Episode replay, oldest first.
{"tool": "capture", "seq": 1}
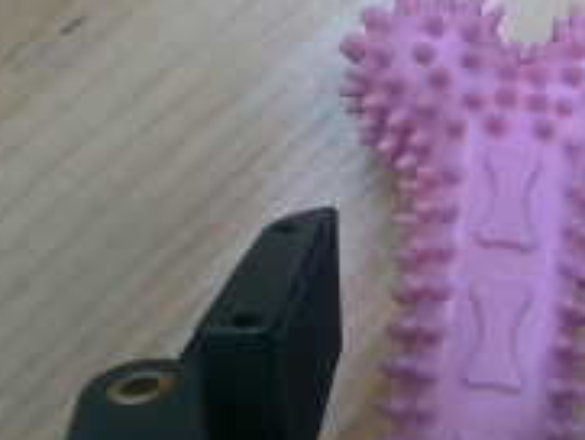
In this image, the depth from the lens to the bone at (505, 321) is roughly eight centimetres.
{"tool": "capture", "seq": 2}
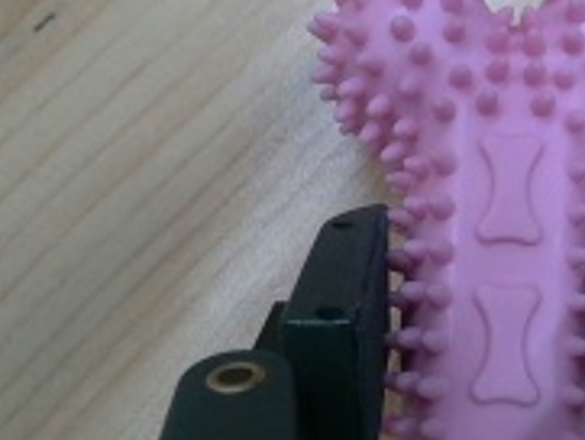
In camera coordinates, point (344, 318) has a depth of seven centimetres.
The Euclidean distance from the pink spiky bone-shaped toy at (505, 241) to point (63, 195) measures nine centimetres.
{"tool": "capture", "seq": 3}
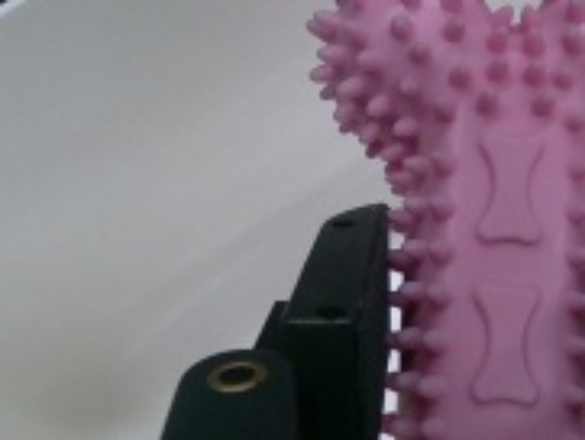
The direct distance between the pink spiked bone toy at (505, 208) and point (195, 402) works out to four centimetres.
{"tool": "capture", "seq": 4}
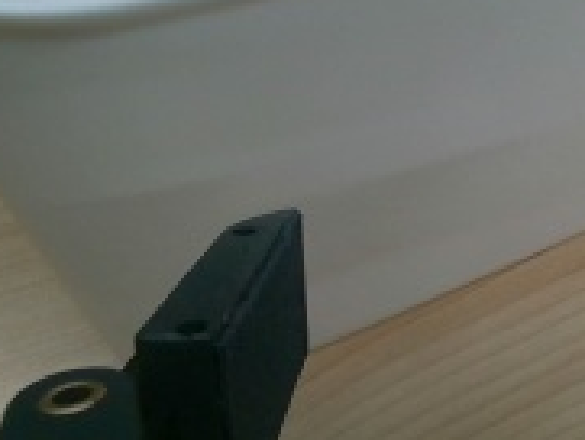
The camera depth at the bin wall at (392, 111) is thirteen centimetres.
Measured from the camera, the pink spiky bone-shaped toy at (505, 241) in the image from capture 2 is eight centimetres away.
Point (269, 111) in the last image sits eleven centimetres from the camera.
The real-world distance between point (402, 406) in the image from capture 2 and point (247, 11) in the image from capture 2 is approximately nine centimetres.
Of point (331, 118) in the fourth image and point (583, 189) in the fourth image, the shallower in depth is point (331, 118) in the fourth image.
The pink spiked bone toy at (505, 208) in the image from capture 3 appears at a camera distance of nine centimetres.
